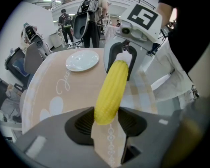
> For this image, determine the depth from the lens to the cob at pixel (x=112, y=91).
10.6 cm
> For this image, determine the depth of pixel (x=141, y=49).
9.3 cm
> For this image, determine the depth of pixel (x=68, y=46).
163.7 cm
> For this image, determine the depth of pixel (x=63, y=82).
14.9 cm
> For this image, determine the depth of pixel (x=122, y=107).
10.5 cm
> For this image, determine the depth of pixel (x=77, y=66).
18.6 cm
